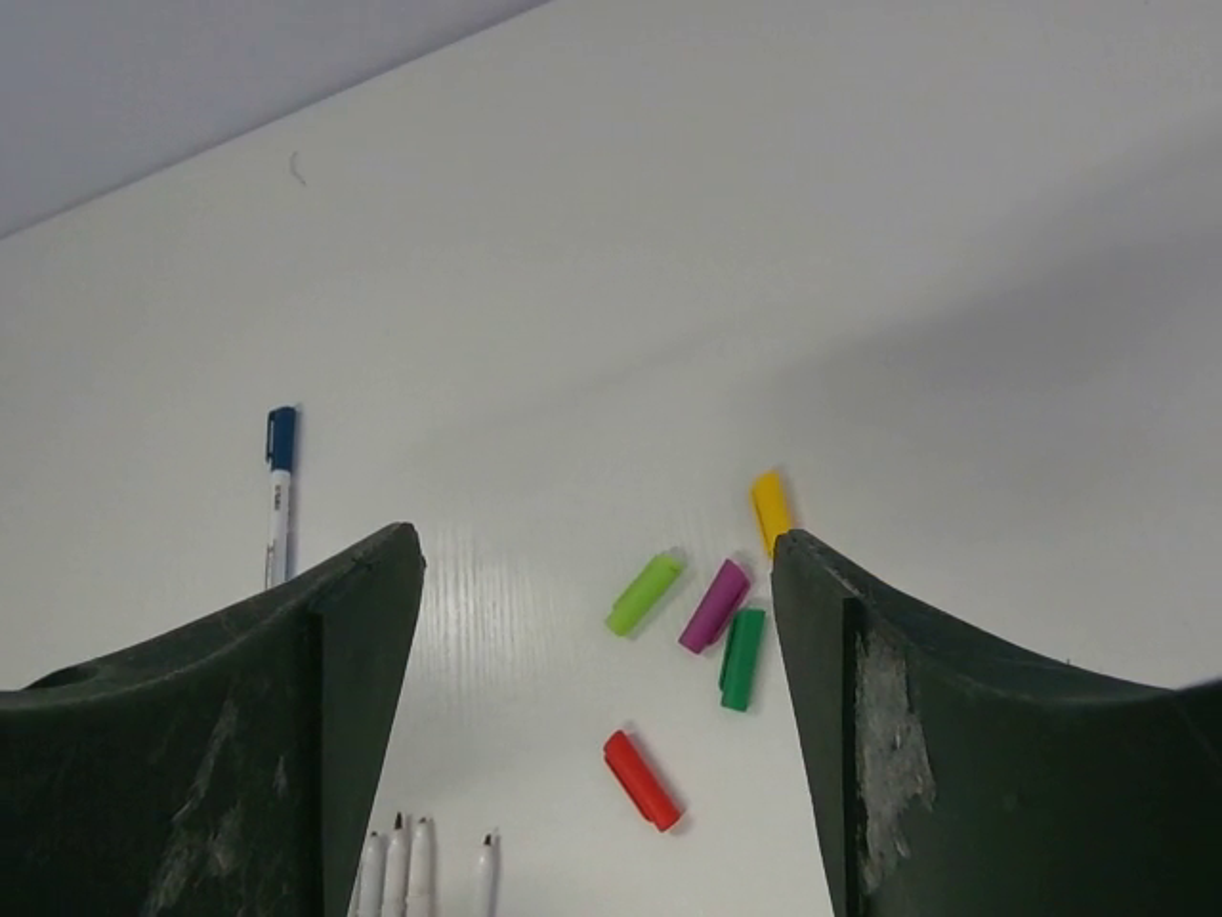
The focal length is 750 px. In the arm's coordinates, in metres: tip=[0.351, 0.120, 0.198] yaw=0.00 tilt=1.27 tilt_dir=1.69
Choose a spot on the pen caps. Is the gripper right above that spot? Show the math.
Pen caps: pixel (716, 604)
Where the gripper would land: (776, 647)
Error right in the picture ≈ -0.022 m
Error up in the picture ≈ 0.018 m
Picture right, in the arm's axes = (cos(yaw), sin(yaw)) = (cos(0.00), sin(0.00)) = (1.000, 0.000)
Picture up, in the arm's axes = (-sin(yaw), cos(yaw)) = (0.000, 1.000)
Move = error right × picture right + error up × picture up = -0.022 × (1.000, 0.000) + 0.018 × (0.000, 1.000) = (-0.022, 0.018) m
New position = tip + move = (0.351, 0.120) + (-0.022, 0.018) = (0.329, 0.138) m
Distance to move = √((-0.022)² + 0.018²) = 0.028 m
Lined up (within 0.02 m)? 0.028 ≥ 0.02, so no
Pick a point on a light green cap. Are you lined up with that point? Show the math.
Light green cap: pixel (648, 595)
Where the gripper would land: (776, 647)
Error right in the picture ≈ -0.053 m
Error up in the picture ≈ 0.024 m
Picture right, in the arm's axes = (cos(yaw), sin(yaw)) = (cos(0.00), sin(0.00)) = (1.000, 0.000)
Picture up, in the arm's axes = (-sin(yaw), cos(yaw)) = (0.000, 1.000)
Move = error right × picture right + error up × picture up = -0.053 × (1.000, 0.000) + 0.024 × (0.000, 1.000) = (-0.053, 0.024) m
New position = tip + move = (0.351, 0.120) + (-0.053, 0.024) = (0.298, 0.144) m
Distance to move = √((-0.053)² + 0.024²) = 0.058 m
Lined up (within 0.02 m)? 0.058 ≥ 0.02, so no
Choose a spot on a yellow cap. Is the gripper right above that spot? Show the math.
Yellow cap: pixel (768, 509)
Where the gripper would land: (776, 647)
Error right in the picture ≈ 0.002 m
Error up in the picture ≈ 0.058 m
Picture right, in the arm's axes = (cos(yaw), sin(yaw)) = (cos(0.00), sin(0.00)) = (1.000, 0.000)
Picture up, in the arm's axes = (-sin(yaw), cos(yaw)) = (0.000, 1.000)
Move = error right × picture right + error up × picture up = 0.002 × (1.000, 0.000) + 0.058 × (0.000, 1.000) = (0.002, 0.058) m
New position = tip + move = (0.351, 0.120) + (0.002, 0.058) = (0.353, 0.178) m
Distance to move = √(0.002² + 0.058²) = 0.058 m
Lined up (within 0.02 m)? 0.058 ≥ 0.02, so no
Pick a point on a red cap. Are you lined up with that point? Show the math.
Red cap: pixel (644, 780)
Where the gripper would land: (776, 647)
Error right in the picture ≈ -0.055 m
Error up in the picture ≈ -0.052 m
Picture right, in the arm's axes = (cos(yaw), sin(yaw)) = (cos(0.00), sin(0.00)) = (1.000, 0.000)
Picture up, in the arm's axes = (-sin(yaw), cos(yaw)) = (0.000, 1.000)
Move = error right × picture right + error up × picture up = -0.055 × (1.000, 0.000) + (-0.052) × (0.000, 1.000) = (-0.055, -0.052) m
New position = tip + move = (0.351, 0.120) + (-0.055, -0.052) = (0.296, 0.068) m
Distance to move = √((-0.055)² + (-0.052)²) = 0.076 m
Lined up (within 0.02 m)? 0.076 ≥ 0.02, so no
